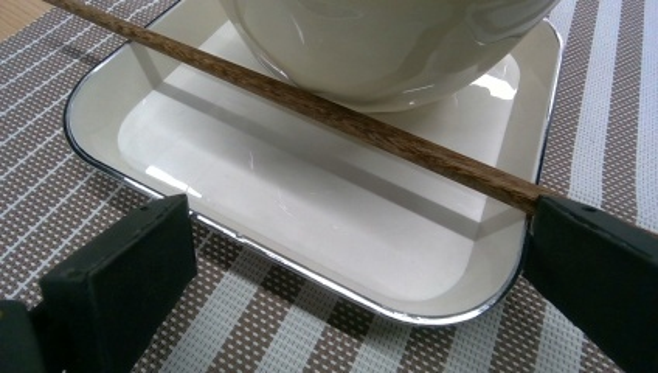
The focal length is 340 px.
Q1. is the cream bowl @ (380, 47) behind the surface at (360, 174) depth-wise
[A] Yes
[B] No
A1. [B] No

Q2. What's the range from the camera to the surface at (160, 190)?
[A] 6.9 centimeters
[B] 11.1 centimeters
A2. [B] 11.1 centimeters

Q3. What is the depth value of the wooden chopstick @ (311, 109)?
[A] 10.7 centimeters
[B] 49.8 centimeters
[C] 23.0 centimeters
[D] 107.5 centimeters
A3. [A] 10.7 centimeters

